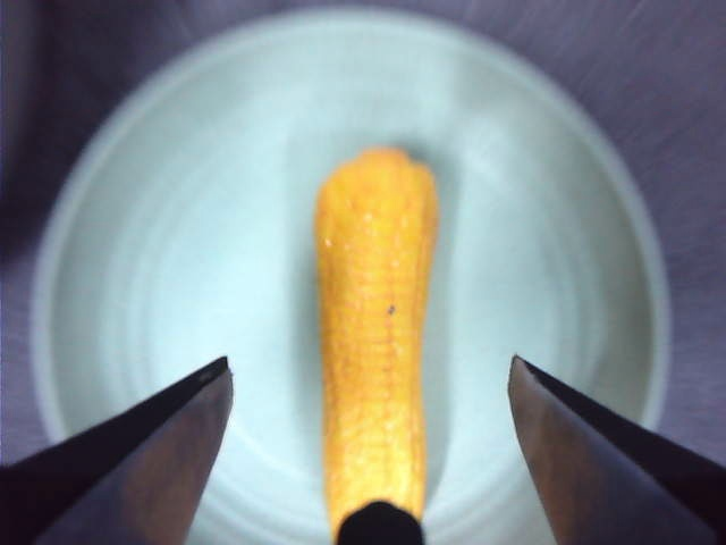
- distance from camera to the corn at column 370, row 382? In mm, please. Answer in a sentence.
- The z-distance from the camera to the corn at column 370, row 382 is 155 mm.
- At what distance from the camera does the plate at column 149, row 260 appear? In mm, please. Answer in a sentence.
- From where the picture was taken, the plate at column 149, row 260 is about 188 mm away.
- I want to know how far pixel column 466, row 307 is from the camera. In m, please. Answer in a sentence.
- Pixel column 466, row 307 has a depth from the camera of 0.190 m.
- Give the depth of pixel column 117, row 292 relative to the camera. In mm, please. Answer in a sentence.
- Looking through the camera, pixel column 117, row 292 is about 185 mm away.
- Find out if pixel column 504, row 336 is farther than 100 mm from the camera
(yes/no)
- yes
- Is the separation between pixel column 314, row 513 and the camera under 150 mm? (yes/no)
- no
